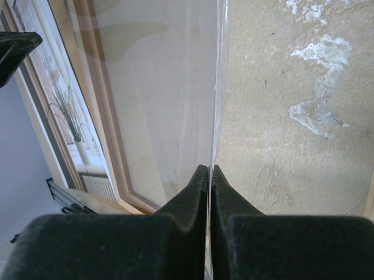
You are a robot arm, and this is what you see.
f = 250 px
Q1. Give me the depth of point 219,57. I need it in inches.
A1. It's about 7.5 inches away.

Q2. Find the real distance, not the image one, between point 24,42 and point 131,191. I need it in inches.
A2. Just about 9.1 inches.

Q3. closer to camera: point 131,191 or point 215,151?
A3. point 215,151

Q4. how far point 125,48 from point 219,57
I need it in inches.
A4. I'd say 5.3 inches.

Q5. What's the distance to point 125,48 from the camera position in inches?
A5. It's about 11.2 inches away.

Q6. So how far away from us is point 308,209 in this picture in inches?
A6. Close to 7.0 inches.

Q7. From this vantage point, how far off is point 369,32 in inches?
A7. I'd estimate 4.7 inches.

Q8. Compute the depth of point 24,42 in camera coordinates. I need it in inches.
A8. The camera is 12.1 inches from point 24,42.

